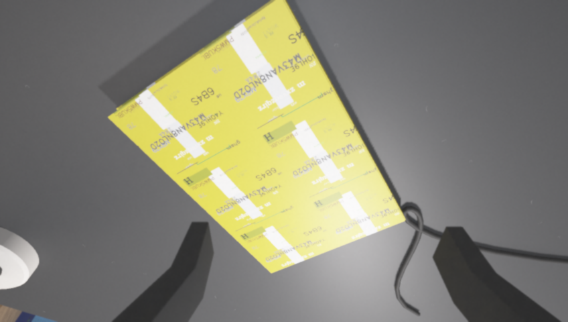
- Estimate the depth separation of the point at <554, 136> relative to the point at <306, 68>.
a. 1.7 cm b. 1.0 cm c. 3.0 cm d. 5.1 cm
- d.
- Estimate the depth separation of the point at <137, 211> relative to the book at <263, 142>.
a. 6.4 cm b. 20.4 cm c. 11.4 cm d. 36.4 cm
- a.
- Estimate the depth separation of the point at <420, 285> relative to the point at <368, 212>.
a. 9.5 cm b. 16.9 cm c. 30.0 cm d. 53.5 cm
- a.
- Estimate the depth separation of the point at <152, 278> relative to the point at <228, 196>.
a. 43.6 cm b. 9.5 cm c. 20.3 cm
- b.
- Determine the distance from the book at <263, 142> to the point at <152, 278>.
a. 51.2 cm b. 24.8 cm c. 105.7 cm d. 12.0 cm
- b.
